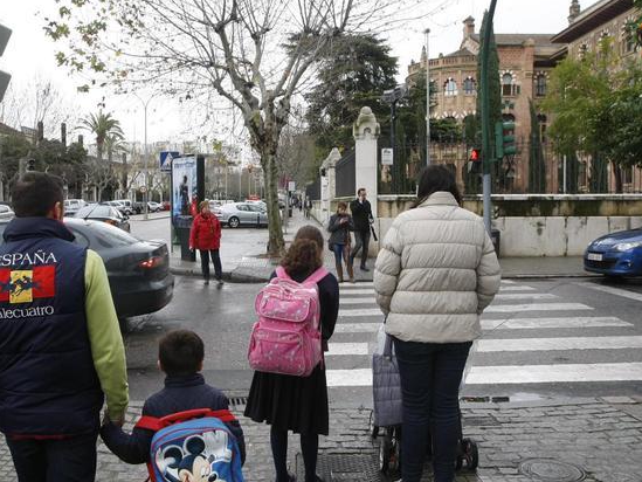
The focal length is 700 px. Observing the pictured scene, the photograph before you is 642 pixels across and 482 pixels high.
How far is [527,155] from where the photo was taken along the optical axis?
1855 centimetres

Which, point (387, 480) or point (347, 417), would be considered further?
point (347, 417)

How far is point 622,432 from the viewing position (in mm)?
4953

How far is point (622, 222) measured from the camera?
726 inches

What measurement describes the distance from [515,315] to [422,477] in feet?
20.1

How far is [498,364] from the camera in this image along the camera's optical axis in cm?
723

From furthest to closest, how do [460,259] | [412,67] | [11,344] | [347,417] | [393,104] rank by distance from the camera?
[412,67] > [393,104] > [347,417] > [460,259] > [11,344]

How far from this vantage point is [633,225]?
18.5 meters

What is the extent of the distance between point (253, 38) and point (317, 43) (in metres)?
1.55

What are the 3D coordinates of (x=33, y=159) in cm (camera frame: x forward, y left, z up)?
(4535, 1894, 535)

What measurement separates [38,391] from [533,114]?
97.2 ft

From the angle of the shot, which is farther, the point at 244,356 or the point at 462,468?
the point at 244,356

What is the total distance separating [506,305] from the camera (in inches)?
423

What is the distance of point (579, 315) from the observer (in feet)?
32.4

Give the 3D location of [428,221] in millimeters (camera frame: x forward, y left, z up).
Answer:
(3641, -552, 99)

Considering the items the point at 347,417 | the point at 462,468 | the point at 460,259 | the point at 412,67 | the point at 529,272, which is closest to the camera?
the point at 460,259

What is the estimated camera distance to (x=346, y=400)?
236 inches

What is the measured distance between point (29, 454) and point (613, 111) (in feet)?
53.6

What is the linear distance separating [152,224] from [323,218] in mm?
13096

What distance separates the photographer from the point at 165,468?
255 centimetres

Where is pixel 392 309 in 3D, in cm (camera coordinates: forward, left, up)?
(369, -37, -36)

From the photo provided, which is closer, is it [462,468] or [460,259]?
[460,259]

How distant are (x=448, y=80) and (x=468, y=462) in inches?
2385
